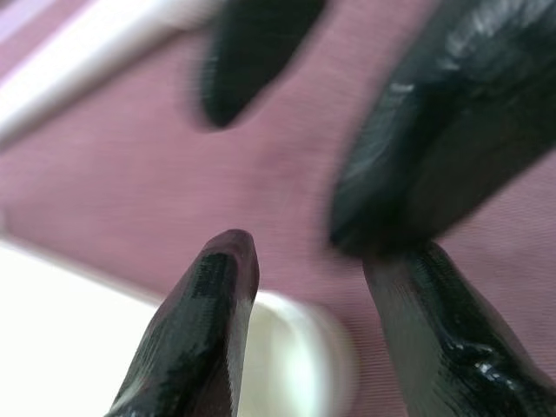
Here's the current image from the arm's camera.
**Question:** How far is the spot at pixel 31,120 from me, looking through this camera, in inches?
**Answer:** About 12.7 inches.

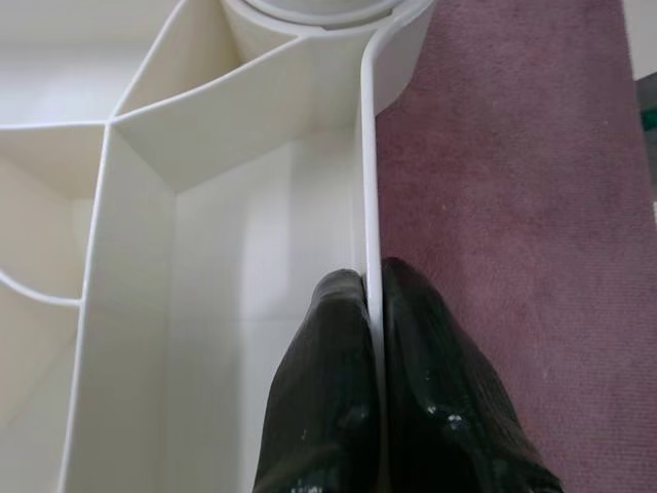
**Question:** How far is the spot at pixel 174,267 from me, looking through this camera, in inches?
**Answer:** About 6.1 inches.

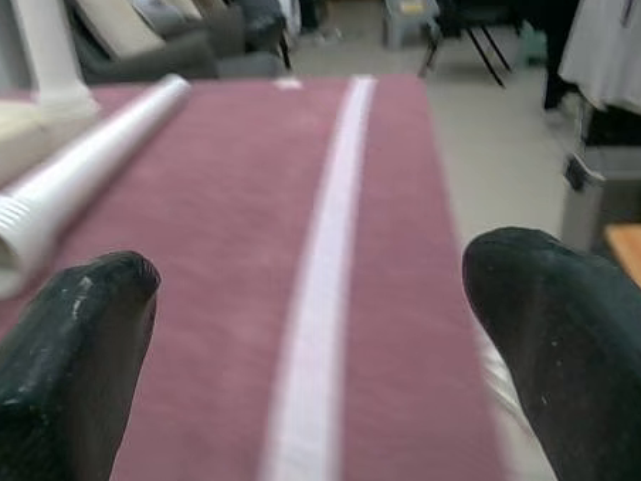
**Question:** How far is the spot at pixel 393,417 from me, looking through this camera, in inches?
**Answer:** About 7.5 inches.

